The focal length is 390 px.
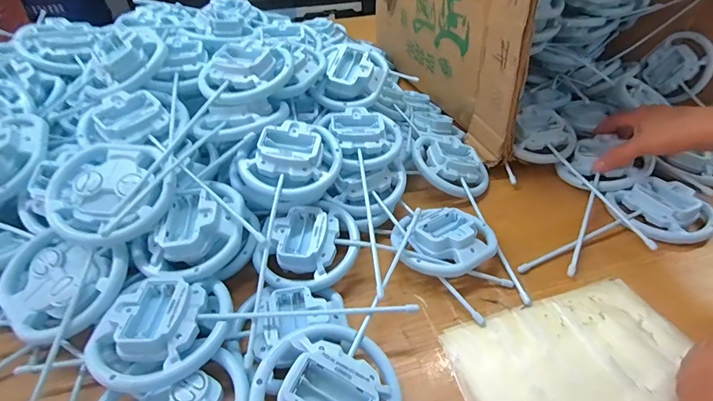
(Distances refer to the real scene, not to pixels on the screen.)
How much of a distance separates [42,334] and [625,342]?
465mm

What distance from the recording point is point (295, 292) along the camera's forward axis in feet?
1.119

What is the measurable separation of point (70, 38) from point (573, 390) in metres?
0.671

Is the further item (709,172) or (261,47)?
(709,172)

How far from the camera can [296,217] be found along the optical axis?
0.389m

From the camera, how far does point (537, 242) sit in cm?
41.8

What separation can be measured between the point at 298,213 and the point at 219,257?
3.53 inches

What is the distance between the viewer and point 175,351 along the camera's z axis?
0.277 metres

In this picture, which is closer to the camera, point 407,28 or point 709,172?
point 709,172

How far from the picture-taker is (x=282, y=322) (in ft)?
1.037

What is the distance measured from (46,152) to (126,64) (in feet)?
0.397

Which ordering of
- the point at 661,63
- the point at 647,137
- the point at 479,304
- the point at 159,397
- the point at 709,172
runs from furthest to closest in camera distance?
the point at 661,63, the point at 709,172, the point at 647,137, the point at 479,304, the point at 159,397

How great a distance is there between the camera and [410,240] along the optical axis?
38.6 centimetres

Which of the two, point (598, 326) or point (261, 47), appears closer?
point (598, 326)

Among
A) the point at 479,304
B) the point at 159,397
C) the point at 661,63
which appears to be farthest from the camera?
the point at 661,63

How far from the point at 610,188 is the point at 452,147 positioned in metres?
0.189

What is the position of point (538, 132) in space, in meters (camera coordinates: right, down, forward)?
(0.238, -0.089, 0.503)

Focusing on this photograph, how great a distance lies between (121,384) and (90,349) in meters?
0.042

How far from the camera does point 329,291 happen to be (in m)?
0.359

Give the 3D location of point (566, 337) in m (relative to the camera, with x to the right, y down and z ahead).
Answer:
(0.176, 0.114, 0.322)

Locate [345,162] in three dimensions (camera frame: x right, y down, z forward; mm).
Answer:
(-12, -41, 415)

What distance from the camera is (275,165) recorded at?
375 mm

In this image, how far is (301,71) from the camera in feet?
1.482
